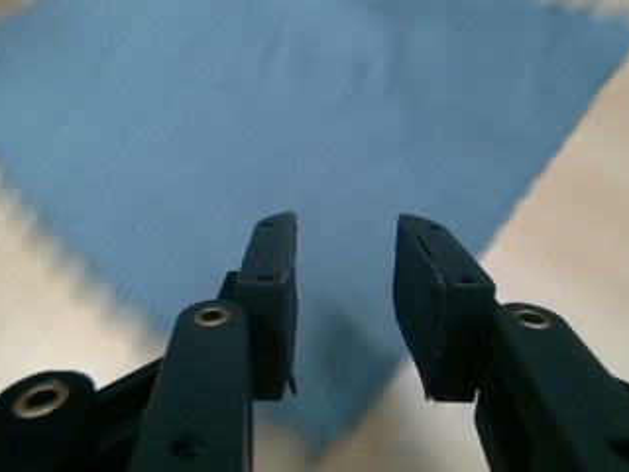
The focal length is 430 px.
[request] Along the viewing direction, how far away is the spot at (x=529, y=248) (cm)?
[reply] 14.0 cm.
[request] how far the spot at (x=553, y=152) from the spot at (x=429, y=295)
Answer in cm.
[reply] ~11.7 cm
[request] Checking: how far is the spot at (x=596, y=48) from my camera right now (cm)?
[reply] Approximately 19.6 cm.
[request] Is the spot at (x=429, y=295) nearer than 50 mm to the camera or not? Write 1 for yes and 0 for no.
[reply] 0
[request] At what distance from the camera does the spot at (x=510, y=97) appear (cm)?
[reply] It's about 17.8 cm away.
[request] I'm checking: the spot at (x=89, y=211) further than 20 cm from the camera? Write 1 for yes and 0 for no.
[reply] 0
